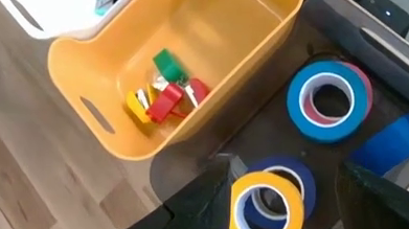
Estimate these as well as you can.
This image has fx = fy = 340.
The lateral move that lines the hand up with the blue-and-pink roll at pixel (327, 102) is 2 in right.
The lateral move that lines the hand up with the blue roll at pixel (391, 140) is 3 in right.
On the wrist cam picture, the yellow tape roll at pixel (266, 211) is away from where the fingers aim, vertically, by 5 in down.
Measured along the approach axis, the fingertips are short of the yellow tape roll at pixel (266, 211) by 5 in.
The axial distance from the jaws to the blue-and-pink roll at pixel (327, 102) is 7 in.
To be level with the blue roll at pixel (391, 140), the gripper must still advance 5 in.
